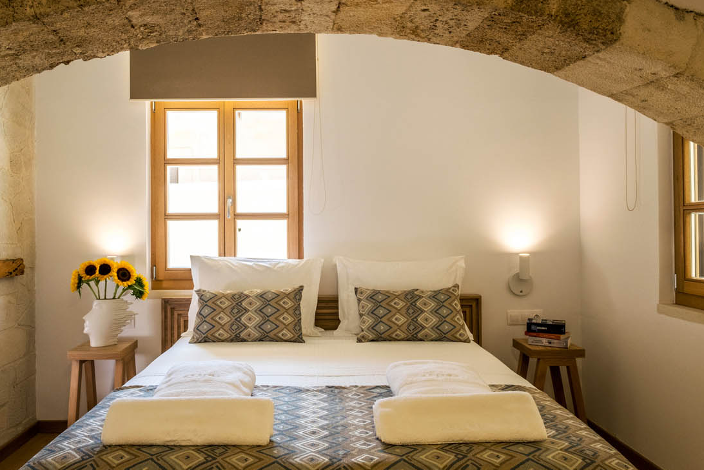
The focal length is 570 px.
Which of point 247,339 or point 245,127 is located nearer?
point 247,339

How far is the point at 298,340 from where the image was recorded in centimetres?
318

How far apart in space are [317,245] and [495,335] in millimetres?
1307

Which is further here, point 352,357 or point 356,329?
point 356,329

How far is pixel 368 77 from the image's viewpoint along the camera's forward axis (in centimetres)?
379

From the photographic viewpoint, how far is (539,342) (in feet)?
11.3

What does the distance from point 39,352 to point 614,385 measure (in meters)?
3.55

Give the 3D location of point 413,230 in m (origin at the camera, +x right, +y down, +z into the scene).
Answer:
(0.40, -0.03, 3.82)

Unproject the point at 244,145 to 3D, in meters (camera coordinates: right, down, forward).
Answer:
(-0.73, -0.61, 3.84)

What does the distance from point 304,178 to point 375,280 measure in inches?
32.6

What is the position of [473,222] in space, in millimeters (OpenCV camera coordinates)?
(793, -84, 3843)

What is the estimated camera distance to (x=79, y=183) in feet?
11.9

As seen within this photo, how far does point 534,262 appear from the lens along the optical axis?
3888 millimetres

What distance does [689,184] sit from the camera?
9.59 feet

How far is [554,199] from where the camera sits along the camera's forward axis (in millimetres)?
3897

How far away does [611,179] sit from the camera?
11.4ft

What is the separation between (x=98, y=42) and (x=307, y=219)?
2593 millimetres

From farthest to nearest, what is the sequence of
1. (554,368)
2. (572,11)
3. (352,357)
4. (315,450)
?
1. (554,368)
2. (352,357)
3. (315,450)
4. (572,11)

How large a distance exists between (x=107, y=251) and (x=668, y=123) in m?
3.22

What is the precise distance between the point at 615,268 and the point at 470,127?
1.23 m

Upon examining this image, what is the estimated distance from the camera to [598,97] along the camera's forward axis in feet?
11.8

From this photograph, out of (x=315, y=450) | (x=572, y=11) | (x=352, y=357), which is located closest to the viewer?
(x=572, y=11)

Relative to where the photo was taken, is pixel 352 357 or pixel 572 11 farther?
pixel 352 357
